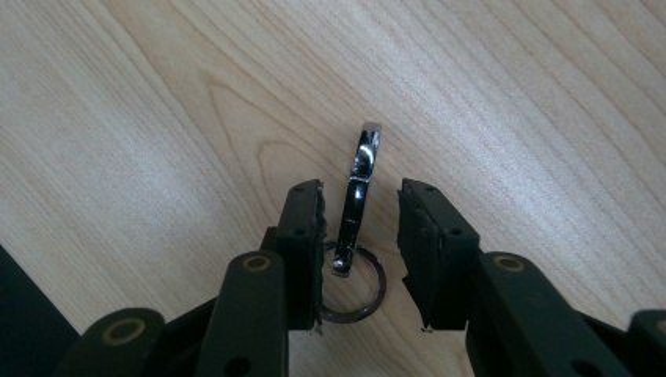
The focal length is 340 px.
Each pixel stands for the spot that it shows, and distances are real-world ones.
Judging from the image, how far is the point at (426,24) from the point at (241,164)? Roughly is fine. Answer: 8 cm
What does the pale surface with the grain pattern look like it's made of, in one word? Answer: Wood
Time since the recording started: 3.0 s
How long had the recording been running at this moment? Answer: It had been running for 3.0 seconds.
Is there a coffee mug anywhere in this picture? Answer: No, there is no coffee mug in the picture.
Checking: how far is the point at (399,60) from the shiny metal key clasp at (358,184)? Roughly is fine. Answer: 5 cm
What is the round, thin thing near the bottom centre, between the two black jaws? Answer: It is a dark metal ring, like a key ring.
